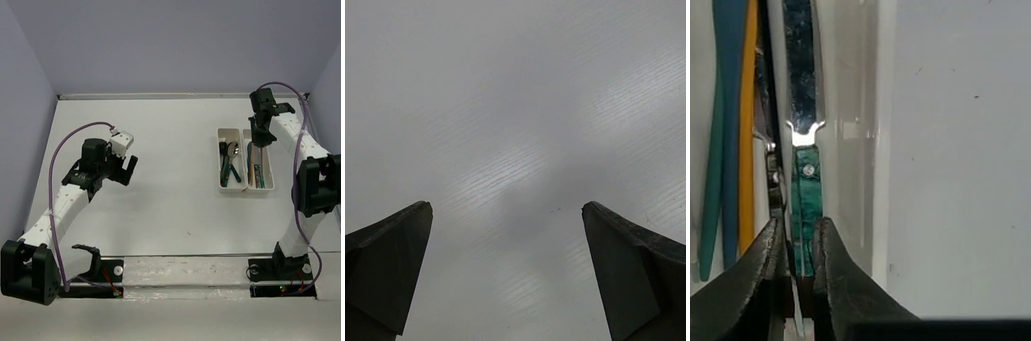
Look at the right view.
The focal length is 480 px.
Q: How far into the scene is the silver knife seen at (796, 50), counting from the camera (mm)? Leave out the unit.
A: 228
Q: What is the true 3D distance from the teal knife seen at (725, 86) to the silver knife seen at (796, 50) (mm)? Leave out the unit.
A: 38
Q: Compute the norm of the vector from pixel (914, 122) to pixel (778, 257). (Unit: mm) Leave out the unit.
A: 181
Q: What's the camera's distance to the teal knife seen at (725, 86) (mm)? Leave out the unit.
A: 226
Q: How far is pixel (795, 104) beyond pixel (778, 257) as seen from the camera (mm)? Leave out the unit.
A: 134
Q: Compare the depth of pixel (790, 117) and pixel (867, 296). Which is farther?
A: pixel (790, 117)
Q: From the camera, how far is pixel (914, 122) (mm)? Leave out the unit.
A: 274
